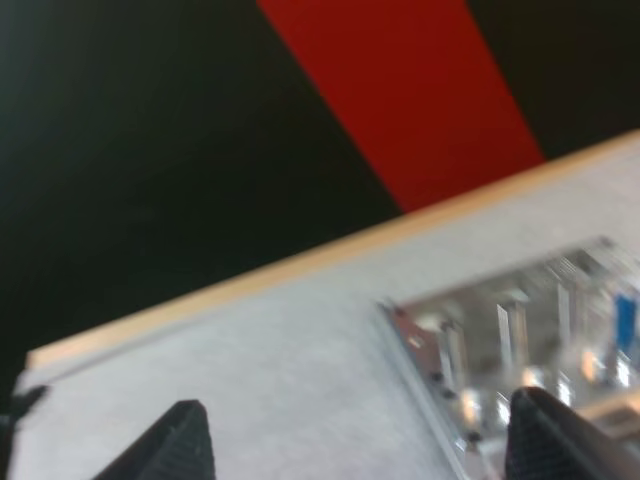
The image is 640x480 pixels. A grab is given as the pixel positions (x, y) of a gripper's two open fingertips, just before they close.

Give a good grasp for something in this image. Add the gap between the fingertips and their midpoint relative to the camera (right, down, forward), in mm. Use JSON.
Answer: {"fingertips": [[487, 333], [538, 332]], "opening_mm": 41, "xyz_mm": [151, 70, 515]}

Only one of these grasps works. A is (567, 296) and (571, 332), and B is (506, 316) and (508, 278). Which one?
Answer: A

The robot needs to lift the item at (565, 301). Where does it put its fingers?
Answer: [[553, 293], [584, 334]]

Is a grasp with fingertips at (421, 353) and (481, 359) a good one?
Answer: Yes

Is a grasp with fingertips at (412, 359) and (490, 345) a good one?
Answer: Yes

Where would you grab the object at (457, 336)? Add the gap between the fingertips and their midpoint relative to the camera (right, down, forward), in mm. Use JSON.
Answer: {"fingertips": [[433, 360], [471, 344]], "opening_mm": 36, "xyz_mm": [100, 85, 509]}

